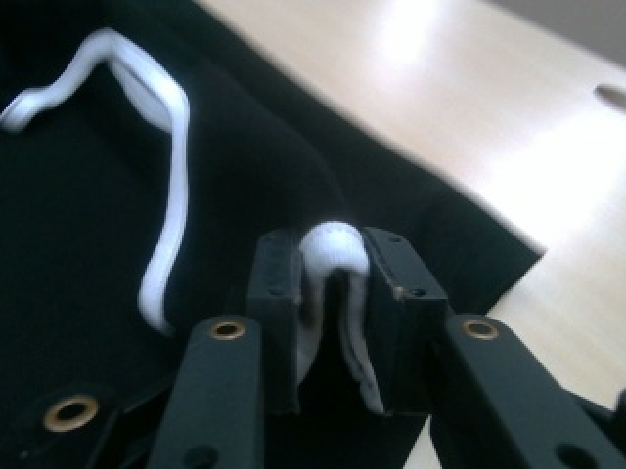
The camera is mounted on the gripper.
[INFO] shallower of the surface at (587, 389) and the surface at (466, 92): surface at (587, 389)
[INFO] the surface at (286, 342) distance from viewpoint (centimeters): 7.5
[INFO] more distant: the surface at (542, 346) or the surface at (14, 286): surface at (542, 346)
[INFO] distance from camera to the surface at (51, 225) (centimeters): 17.8
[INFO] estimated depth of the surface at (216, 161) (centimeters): 18.0
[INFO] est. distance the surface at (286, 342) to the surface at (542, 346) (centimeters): 15.2
